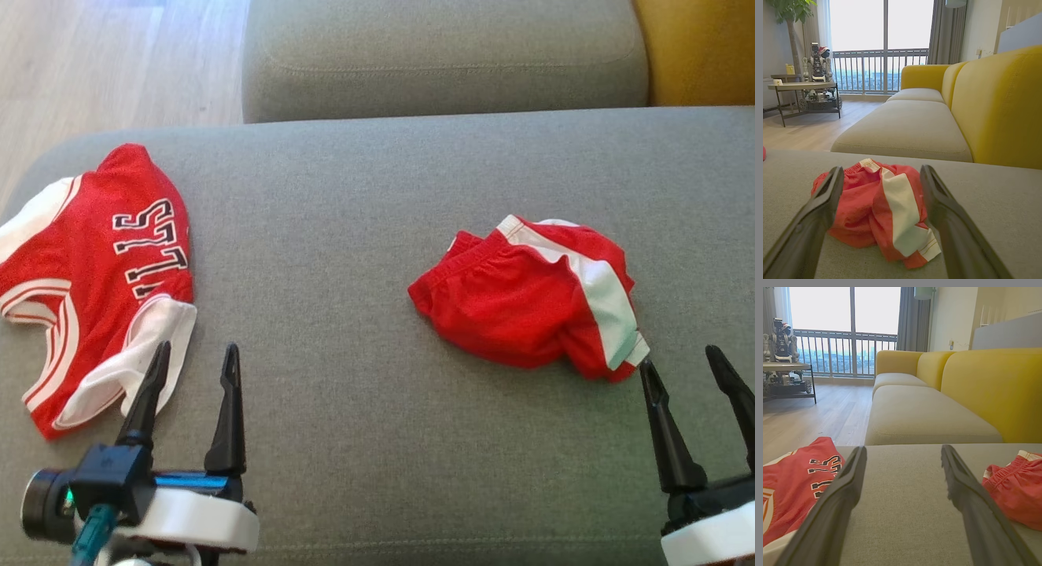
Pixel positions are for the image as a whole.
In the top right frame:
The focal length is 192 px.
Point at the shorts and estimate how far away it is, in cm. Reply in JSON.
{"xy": [863, 209], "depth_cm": 23.7}
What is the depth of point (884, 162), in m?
0.503
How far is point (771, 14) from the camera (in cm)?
296.9
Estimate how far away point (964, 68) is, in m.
1.296
